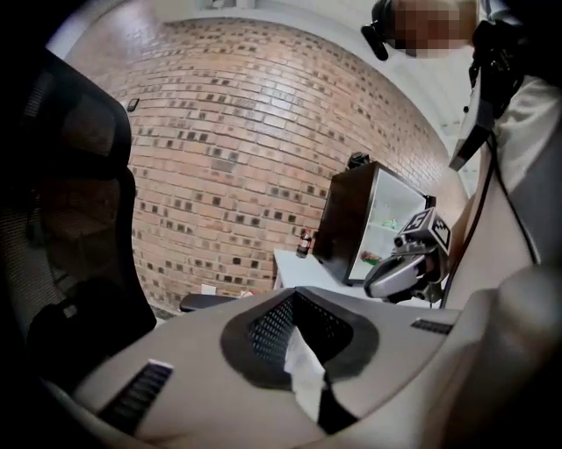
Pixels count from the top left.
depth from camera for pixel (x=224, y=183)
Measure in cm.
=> Approximately 60.7 cm.
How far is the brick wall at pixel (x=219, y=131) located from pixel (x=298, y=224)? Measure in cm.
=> 64.3 cm or so.
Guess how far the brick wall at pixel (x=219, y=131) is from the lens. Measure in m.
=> It's about 0.556 m away.
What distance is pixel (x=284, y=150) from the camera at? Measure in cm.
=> Around 63.9 cm.
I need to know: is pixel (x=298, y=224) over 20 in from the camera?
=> yes
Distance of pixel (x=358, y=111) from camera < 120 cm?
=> yes
